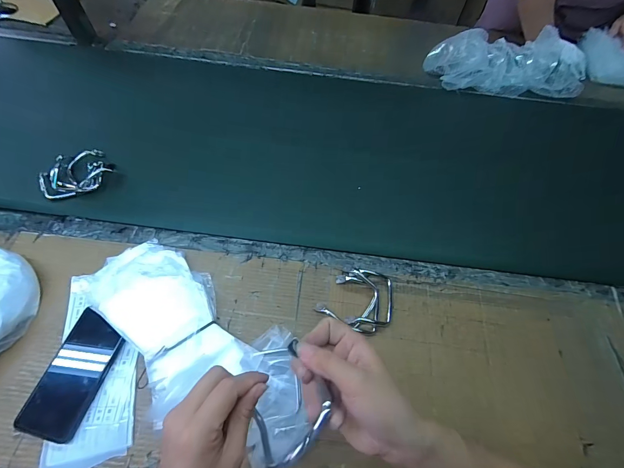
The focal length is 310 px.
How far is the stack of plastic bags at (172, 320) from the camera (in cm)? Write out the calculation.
Endpoints: (108, 258), (190, 390)
Actual span ≈ 23.6 cm
Span in pixels = √((190 − 108)² + (390 − 258)²) = 155 px
Depth = focal length × actual span ÷ span in pixels = 310 × 23.6 ÷ 155 = 47.2 cm
